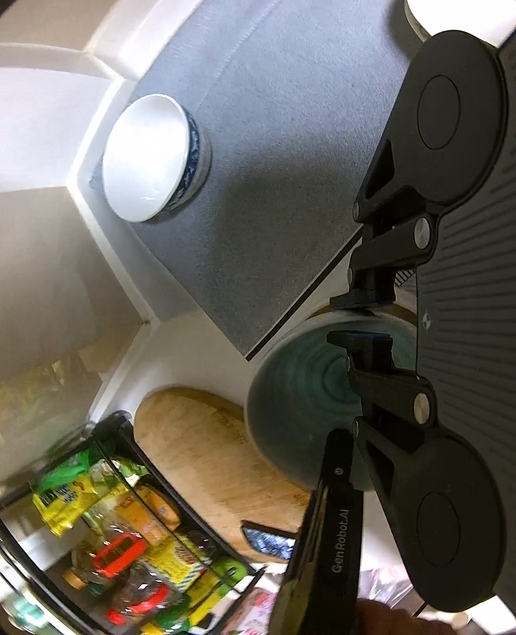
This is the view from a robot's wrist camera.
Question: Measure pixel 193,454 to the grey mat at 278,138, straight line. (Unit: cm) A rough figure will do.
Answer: About 38 centimeters, straight-line.

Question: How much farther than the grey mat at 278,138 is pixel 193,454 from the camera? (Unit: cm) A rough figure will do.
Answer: Pixel 193,454 is 16 centimeters farther back.

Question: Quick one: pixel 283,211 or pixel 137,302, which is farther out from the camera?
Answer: Looks like pixel 137,302.

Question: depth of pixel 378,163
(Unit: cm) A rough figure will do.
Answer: Depth: 7 centimeters.

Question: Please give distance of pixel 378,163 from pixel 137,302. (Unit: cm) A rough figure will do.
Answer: The distance is about 25 centimeters.

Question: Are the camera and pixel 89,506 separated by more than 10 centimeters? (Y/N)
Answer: Y

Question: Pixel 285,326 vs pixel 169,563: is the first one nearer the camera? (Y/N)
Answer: Y

